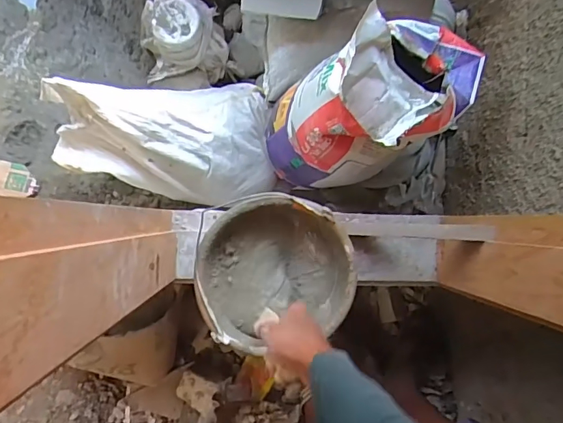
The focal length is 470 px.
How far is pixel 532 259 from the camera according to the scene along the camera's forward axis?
577mm

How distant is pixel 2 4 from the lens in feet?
4.382

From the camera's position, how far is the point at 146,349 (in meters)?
1.088

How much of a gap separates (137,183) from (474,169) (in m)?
0.801

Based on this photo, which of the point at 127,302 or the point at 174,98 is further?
the point at 174,98

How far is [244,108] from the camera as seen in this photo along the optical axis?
1.163 m

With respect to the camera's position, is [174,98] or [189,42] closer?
[174,98]

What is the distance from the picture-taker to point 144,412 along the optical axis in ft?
3.965

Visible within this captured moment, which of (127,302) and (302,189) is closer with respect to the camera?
(127,302)

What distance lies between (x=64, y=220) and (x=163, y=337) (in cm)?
76.7

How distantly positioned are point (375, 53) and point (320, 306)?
41.5 centimetres

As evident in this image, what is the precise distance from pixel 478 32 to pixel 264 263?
0.811m

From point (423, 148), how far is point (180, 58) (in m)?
0.686

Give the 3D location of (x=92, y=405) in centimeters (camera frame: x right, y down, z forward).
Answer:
(-47.3, 48.5, 118.8)

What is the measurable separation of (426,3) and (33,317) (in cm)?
108.2

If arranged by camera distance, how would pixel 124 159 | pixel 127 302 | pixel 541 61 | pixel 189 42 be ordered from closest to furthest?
1. pixel 127 302
2. pixel 541 61
3. pixel 124 159
4. pixel 189 42

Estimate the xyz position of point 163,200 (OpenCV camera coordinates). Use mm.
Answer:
(-322, -30, 1287)

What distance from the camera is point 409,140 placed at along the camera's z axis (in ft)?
2.818

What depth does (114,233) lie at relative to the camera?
520mm

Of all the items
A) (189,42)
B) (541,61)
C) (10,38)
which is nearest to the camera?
(541,61)

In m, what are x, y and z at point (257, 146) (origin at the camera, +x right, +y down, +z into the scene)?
(-0.059, -0.159, 1.147)

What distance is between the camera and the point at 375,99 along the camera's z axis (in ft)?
2.547

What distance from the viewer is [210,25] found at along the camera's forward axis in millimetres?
1215
